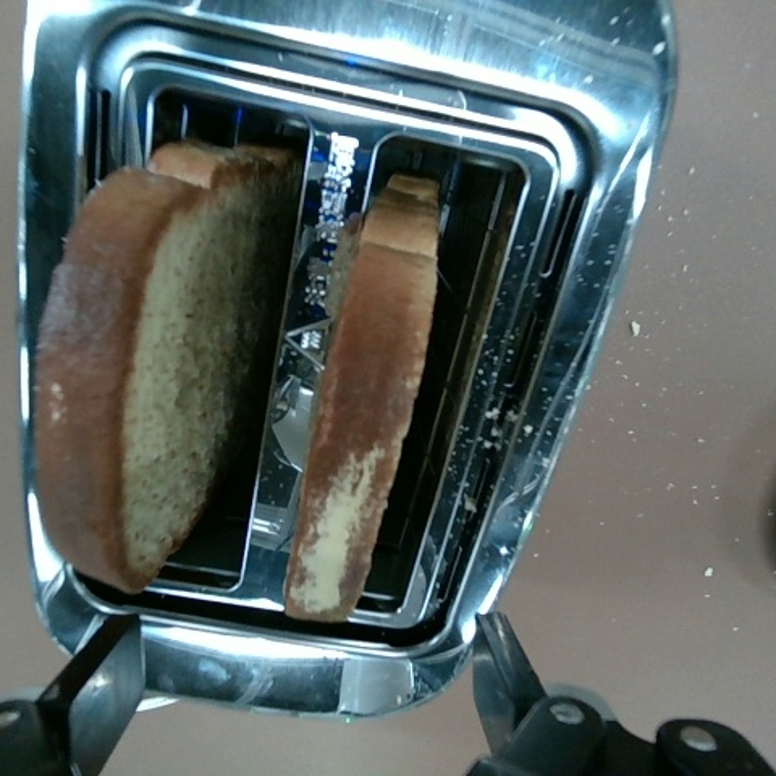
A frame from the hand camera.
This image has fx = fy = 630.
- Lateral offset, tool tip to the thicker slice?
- Left by 3.0 centimeters
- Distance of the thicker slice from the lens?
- 13.3 centimeters
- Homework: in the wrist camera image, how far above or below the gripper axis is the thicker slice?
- Up by 6.3 centimeters
